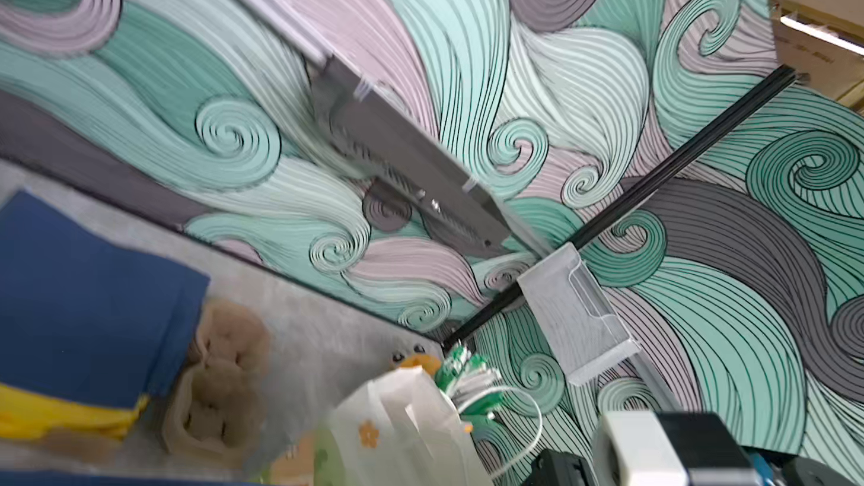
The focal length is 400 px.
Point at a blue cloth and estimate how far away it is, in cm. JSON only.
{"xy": [66, 315], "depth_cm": 44.0}
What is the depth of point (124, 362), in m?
0.45
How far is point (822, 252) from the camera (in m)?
0.69
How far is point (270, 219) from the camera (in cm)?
78.0
